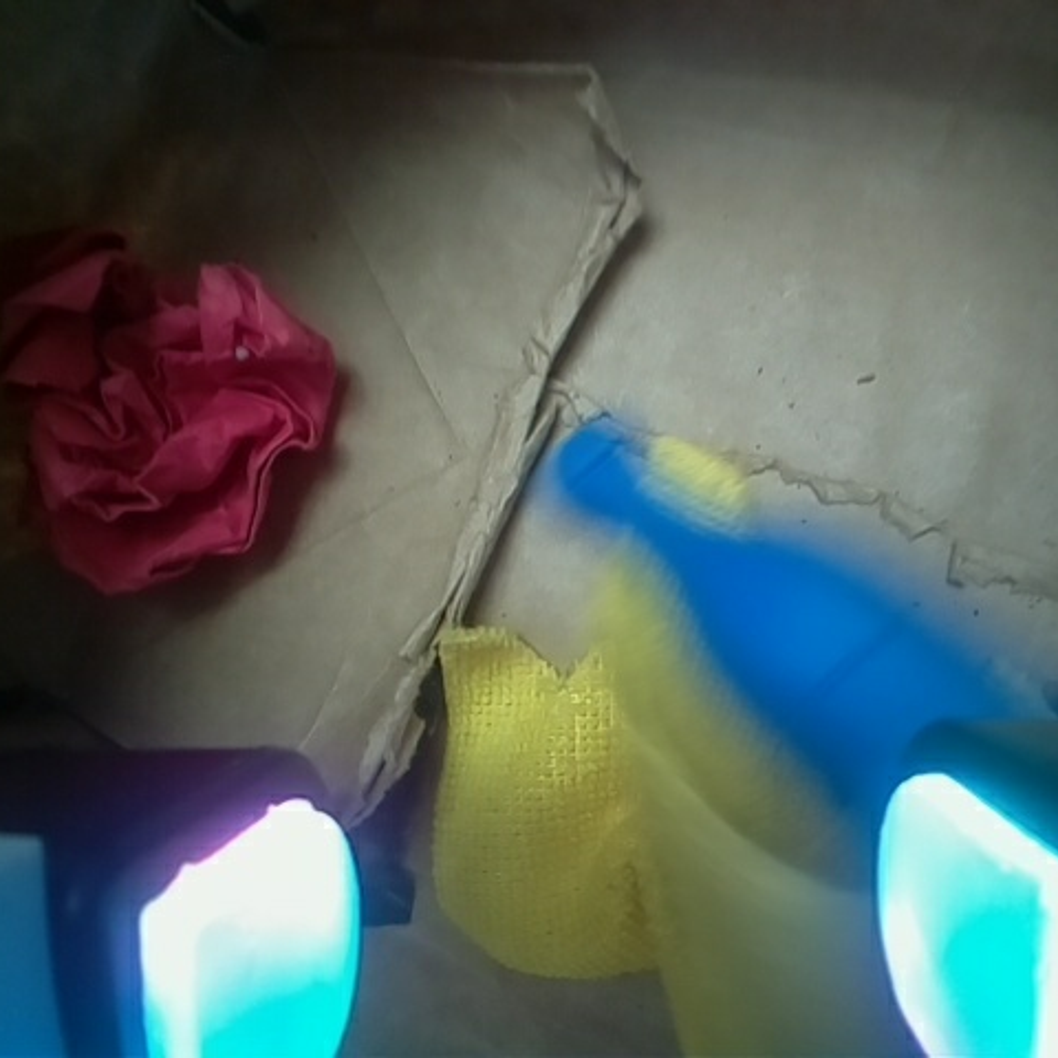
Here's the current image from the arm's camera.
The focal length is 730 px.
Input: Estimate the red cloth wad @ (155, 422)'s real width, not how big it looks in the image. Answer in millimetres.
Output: roughly 52 millimetres
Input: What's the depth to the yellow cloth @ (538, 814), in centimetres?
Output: 12.1 centimetres.
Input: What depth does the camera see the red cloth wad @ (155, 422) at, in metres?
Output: Roughly 0.124 metres from the viewpoint.
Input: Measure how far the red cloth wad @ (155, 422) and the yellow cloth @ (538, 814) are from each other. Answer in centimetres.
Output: Looks like 9.4 centimetres.
